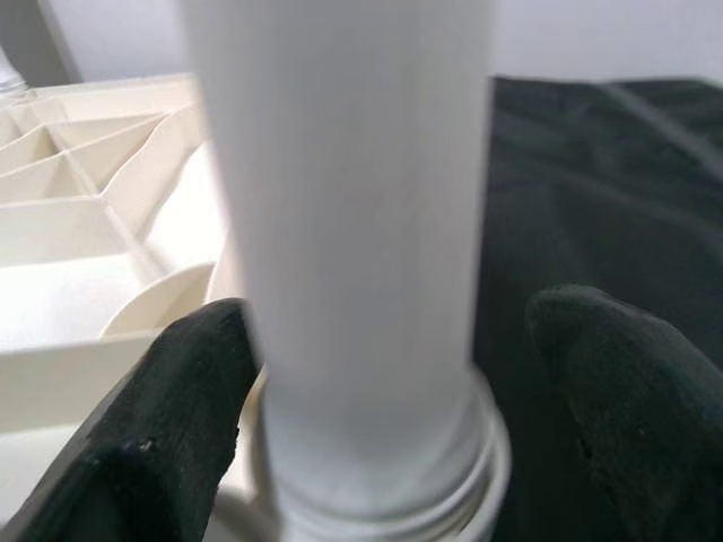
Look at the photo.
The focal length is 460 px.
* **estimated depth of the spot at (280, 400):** 79mm.
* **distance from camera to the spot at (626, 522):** 68mm.
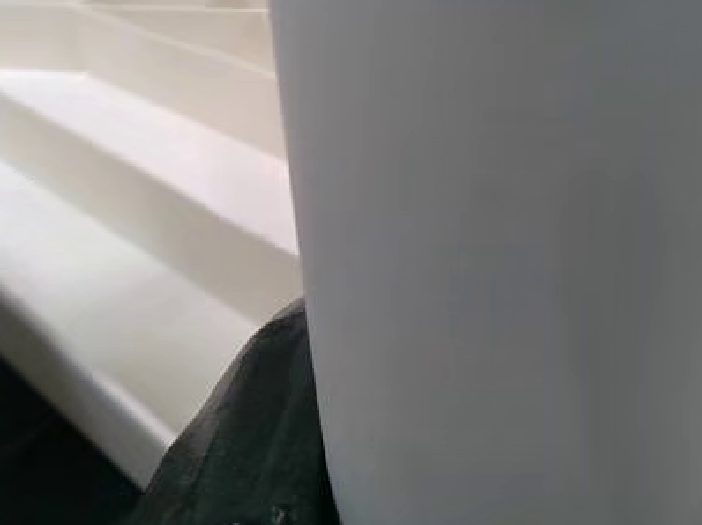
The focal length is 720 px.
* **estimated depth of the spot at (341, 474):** 62mm.
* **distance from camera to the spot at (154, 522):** 59mm.
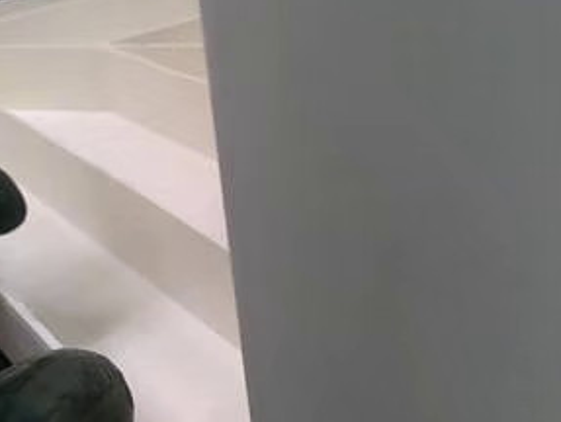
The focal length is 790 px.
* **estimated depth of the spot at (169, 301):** 229mm.
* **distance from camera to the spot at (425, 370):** 57mm.
